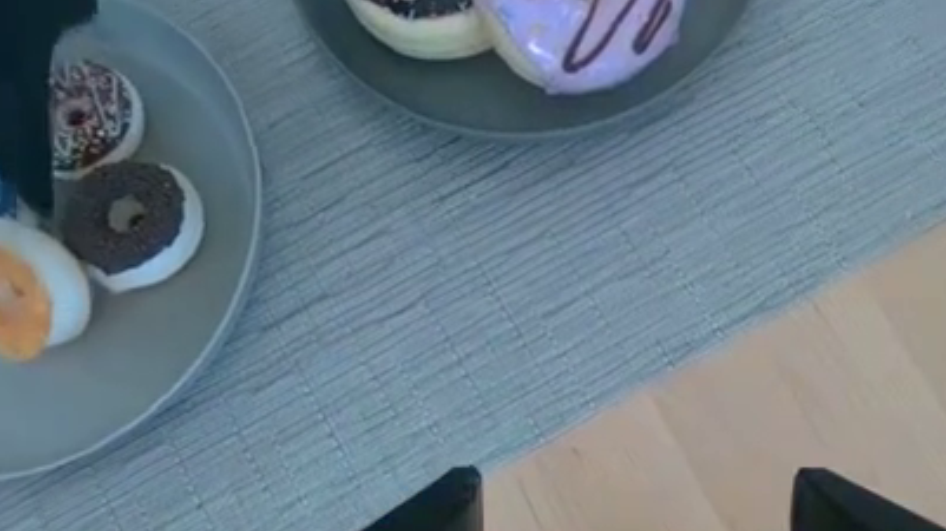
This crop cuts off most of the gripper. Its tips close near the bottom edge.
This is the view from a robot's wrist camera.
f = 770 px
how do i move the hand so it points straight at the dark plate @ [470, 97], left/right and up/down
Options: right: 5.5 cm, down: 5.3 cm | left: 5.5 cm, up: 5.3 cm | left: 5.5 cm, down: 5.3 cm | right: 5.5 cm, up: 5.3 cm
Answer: left: 5.5 cm, up: 5.3 cm
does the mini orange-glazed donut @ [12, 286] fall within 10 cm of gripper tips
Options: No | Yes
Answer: No
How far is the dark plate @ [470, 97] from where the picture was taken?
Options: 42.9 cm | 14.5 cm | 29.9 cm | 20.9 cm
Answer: 29.9 cm
